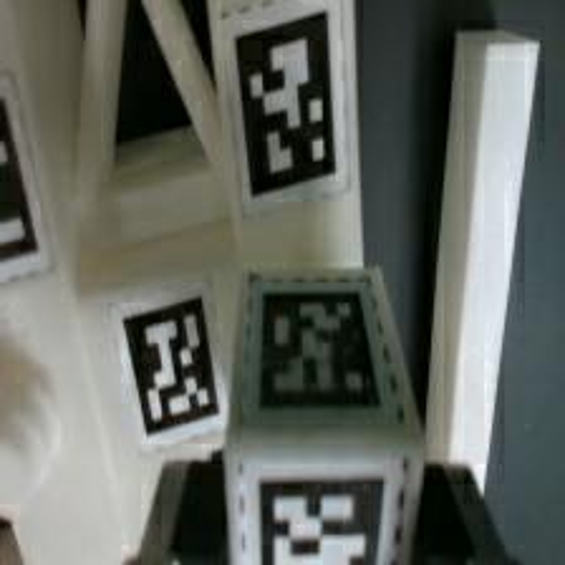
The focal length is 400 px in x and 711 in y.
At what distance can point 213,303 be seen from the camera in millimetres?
145

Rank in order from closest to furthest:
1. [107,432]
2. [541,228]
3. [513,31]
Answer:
[107,432]
[513,31]
[541,228]

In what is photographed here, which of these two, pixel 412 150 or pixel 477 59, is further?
pixel 412 150

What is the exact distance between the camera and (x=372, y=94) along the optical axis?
0.608ft

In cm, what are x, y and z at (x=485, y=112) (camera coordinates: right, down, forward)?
(7.9, -3.7, 15.9)

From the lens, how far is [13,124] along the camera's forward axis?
12.7 centimetres

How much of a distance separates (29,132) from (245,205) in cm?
7.1

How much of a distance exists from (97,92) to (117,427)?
71 mm

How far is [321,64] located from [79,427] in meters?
0.12

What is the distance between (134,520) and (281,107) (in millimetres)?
112

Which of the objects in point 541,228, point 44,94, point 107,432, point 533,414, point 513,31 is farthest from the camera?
point 533,414

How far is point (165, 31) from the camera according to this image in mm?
138

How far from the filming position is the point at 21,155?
130 millimetres

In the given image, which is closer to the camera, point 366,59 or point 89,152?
point 89,152

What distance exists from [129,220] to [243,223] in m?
0.04

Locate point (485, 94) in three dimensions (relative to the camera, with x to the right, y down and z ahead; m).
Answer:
(0.079, -0.041, 0.158)

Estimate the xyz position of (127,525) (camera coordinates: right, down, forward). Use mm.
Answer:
(-66, 58, 165)

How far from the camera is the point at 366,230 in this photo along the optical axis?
201 millimetres

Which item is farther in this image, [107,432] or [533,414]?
[533,414]

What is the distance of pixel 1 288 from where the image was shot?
0.457ft

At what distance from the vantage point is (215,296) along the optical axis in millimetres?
145

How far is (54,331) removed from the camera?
14.5 cm

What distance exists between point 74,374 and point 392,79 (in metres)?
0.15
